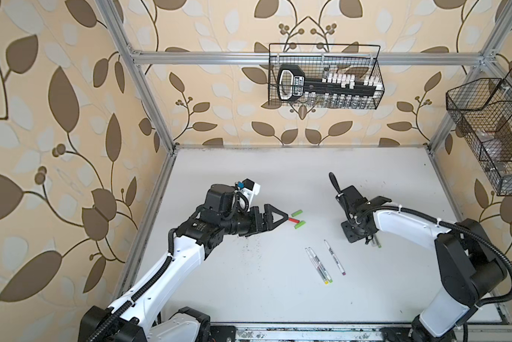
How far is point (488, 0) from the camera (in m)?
0.819
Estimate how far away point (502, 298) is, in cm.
46.2
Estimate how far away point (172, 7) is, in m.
0.855
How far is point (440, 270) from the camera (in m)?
0.505
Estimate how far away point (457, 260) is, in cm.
46.9
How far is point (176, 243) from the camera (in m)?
0.545
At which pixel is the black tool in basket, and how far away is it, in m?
(293, 84), 0.860 m
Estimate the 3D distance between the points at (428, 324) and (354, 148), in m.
0.757
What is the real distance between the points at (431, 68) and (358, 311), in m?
0.857
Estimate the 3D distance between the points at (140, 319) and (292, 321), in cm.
49.1
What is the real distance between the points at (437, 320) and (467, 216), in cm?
59.2
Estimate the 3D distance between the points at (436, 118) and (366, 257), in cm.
67.9
